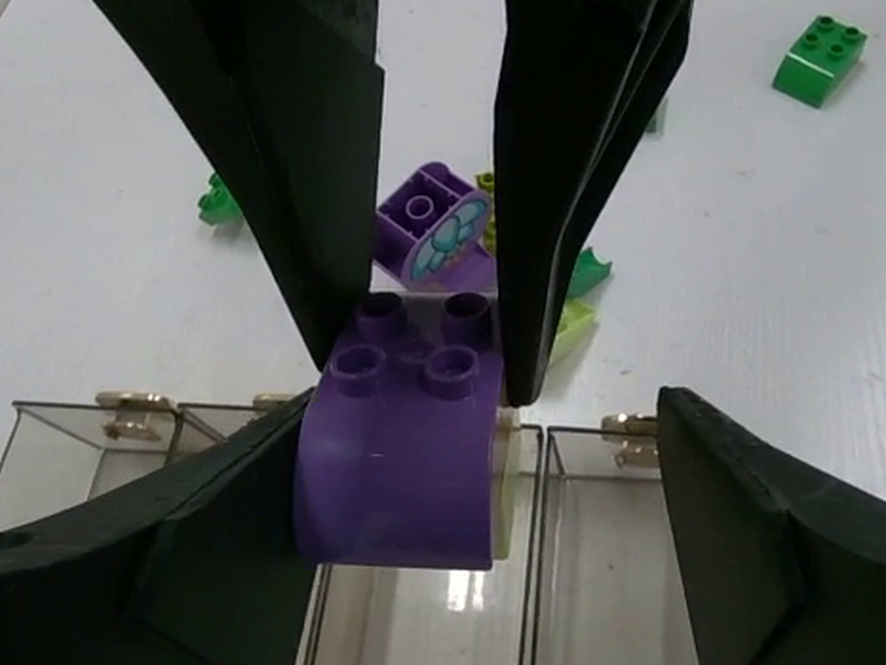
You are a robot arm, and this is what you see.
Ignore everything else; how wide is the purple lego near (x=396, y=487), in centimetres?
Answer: 3.1 centimetres
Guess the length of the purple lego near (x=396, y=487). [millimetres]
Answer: 47 millimetres
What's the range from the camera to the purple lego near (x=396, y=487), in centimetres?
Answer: 11.3 centimetres
